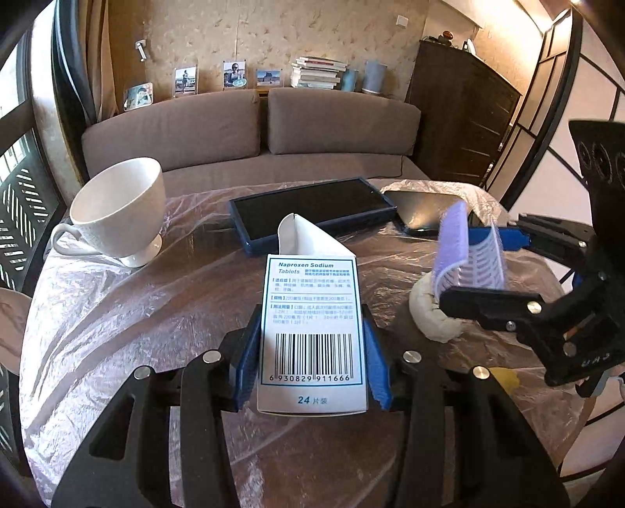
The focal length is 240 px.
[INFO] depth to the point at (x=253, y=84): 40.0 inches.
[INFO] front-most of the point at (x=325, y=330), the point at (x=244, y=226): The point at (x=325, y=330).
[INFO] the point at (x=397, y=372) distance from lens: 2.6 inches.
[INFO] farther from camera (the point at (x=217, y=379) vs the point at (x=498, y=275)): The point at (x=498, y=275).
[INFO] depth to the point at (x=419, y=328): 6.2 inches.
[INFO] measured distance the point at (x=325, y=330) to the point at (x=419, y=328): 4.3 inches.
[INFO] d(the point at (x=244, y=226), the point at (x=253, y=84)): 48.7 inches.
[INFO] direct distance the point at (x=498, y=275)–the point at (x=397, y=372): 2.7 inches.
